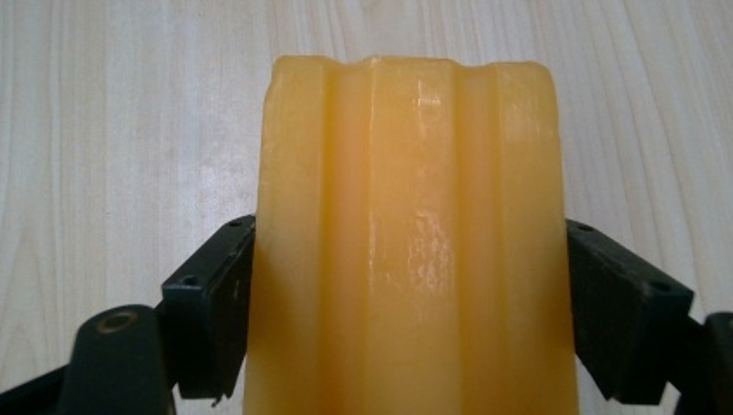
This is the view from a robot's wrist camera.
### Work out how far the spot at <337, 163> is from the camera's viewpoint. Use inches. Leave out the unit.
3.1

### Please report the distance between the lens and the spot at <206, 23>. Use inches. Leave out the unit.
7.6

### Quick one: depth of the spot at <287, 211>, in inches? Leave out the unit.
3.1

### camera to the spot at <652, 104> distance pls
Use inches. Leave out the unit.
7.1

### Please tell me the depth of the spot at <61, 218> as seen from the camera. Use inches. Leave out the unit.
6.9

